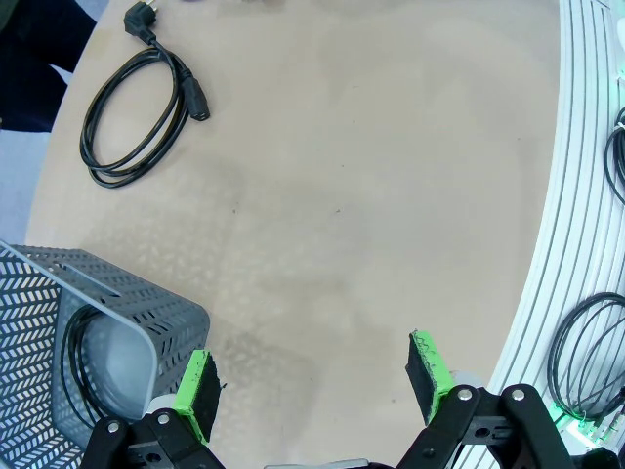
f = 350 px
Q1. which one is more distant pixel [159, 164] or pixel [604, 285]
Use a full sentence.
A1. In terms of distance to the camera, between pixel [159, 164] and pixel [604, 285] the larger belongs to pixel [604, 285].

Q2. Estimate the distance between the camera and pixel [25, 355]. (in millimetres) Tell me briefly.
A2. The camera sees pixel [25, 355] at a depth of 306mm.

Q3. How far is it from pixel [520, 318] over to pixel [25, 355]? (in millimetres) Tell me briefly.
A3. distance from pixel [520, 318] to pixel [25, 355] is roughly 674mm

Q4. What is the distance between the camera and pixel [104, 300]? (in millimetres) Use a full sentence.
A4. Relative to the camera, pixel [104, 300] sits at a depth of 236mm.

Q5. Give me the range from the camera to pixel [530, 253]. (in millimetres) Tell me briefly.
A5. Pixel [530, 253] appears at a camera distance of 315mm.

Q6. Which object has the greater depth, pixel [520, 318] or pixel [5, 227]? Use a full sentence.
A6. From the camera's viewpoint, the farther of pixel [520, 318] and pixel [5, 227] is pixel [5, 227].

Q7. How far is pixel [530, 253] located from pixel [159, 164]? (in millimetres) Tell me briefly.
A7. Pixel [530, 253] and pixel [159, 164] are 401mm apart.

